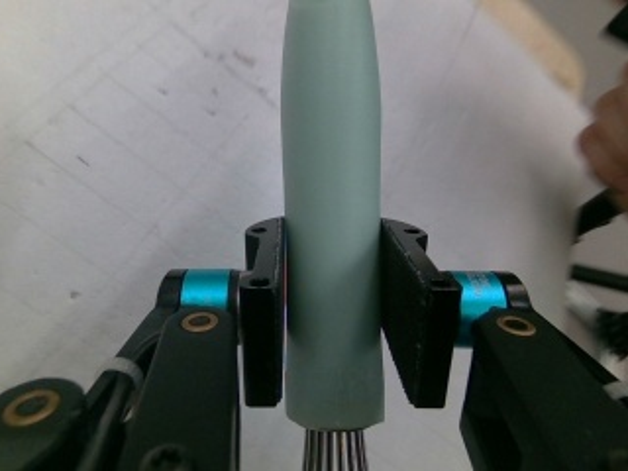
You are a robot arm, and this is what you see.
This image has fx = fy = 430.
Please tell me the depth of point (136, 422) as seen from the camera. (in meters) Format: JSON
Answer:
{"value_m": 0.047}
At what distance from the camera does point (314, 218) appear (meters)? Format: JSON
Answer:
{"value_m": 0.090}
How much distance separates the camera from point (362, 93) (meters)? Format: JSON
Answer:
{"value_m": 0.090}
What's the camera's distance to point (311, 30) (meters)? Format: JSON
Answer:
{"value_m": 0.089}
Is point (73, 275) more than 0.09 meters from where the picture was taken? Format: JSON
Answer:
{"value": true}
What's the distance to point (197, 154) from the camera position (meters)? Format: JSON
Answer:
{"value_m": 0.160}
